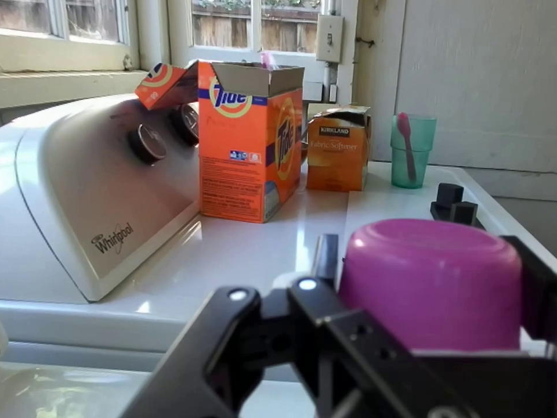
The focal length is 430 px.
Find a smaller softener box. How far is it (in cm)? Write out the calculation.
Location: (336, 159)
Edges: (339, 107), (339, 191)
Size in the image = 191 - 107 = 84 px
Actual size ≈ 15.4 cm
Distance from the camera = focal length * actual size / size in the image = 430 * 15.4 / 84 = 78.8 cm
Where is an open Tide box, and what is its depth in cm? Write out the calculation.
Location: (232, 168)
Edges: (215, 216), (220, 63)
Size in the image = sqrt((220 - 215)^2 + (216 - 63)^2) = 153 px
Actual size ≈ 21.6 cm
Distance from the camera = focal length * actual size / size in the image = 430 * 21.6 / 153 = 60.7 cm
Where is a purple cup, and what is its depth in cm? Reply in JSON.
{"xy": [429, 302], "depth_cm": 11.9}
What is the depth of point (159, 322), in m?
0.385
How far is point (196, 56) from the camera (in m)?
1.188
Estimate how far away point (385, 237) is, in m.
0.135
